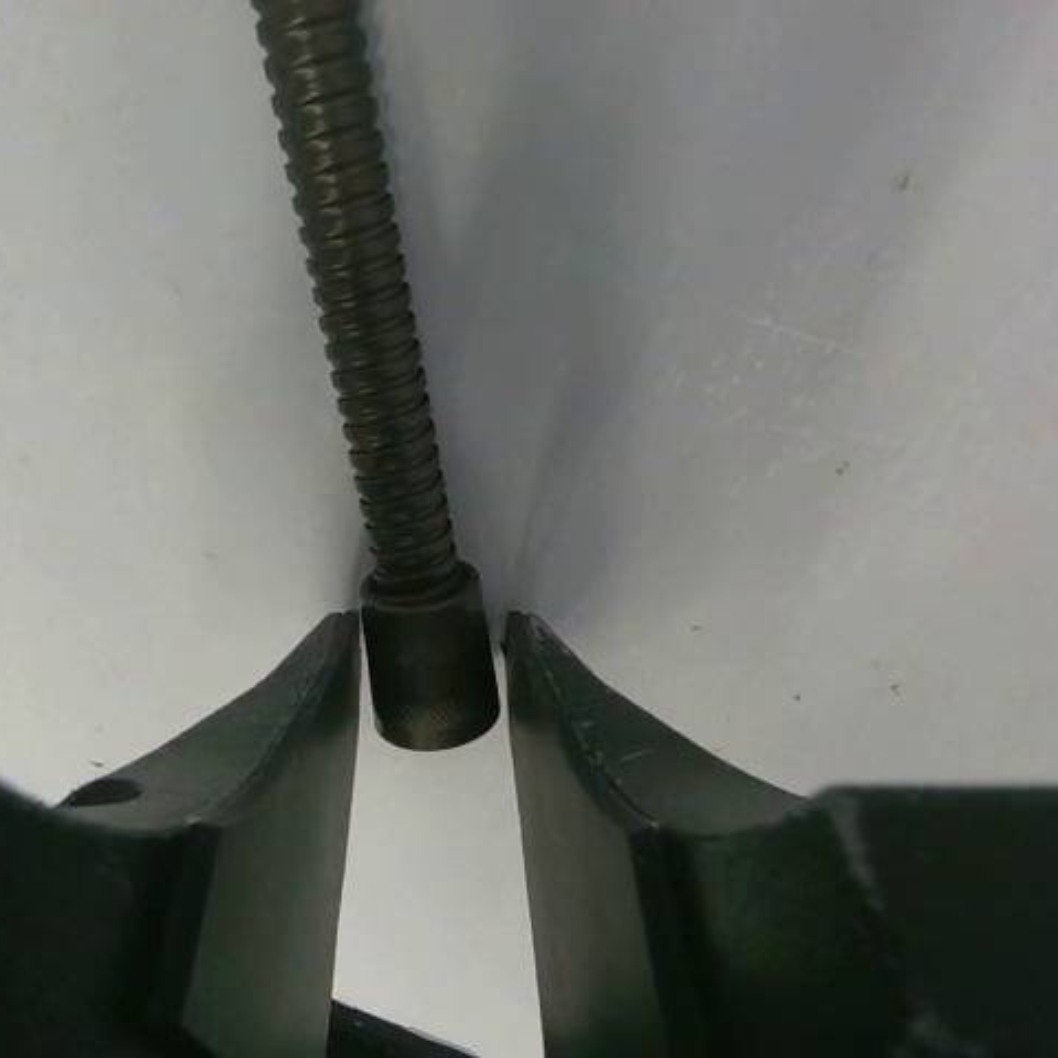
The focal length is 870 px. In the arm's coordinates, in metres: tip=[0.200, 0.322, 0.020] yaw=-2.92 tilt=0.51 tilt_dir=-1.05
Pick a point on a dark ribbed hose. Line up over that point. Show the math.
Dark ribbed hose: pixel (422, 605)
Spot straight below the gripper: (433, 632)
Gap right in the image ≈ 0.000 m
Gap up in the image ≈ 0.011 m
Image right, in the arm's axes = (cos(yaw), sin(yaw)) = (cos(-2.92), sin(-2.92)) = (-0.976, -0.220)
Image up, in the arm's axes = (-sin(yaw), cos(yaw)) = (0.220, -0.976)
Move = gap right × image right + gap up × image up = 0.000 × (-0.976, -0.220) + 0.011 × (0.220, -0.976) = (0.002, -0.011) m
Goal = tip + move = (0.200, 0.322) + (0.002, -0.011) = (0.202, 0.311) m
Distance to move = √(0.002² + (-0.011)²) = 0.011 m
Lined up to begin with (within 0.02 m)? 0.011 < 0.02, so yes
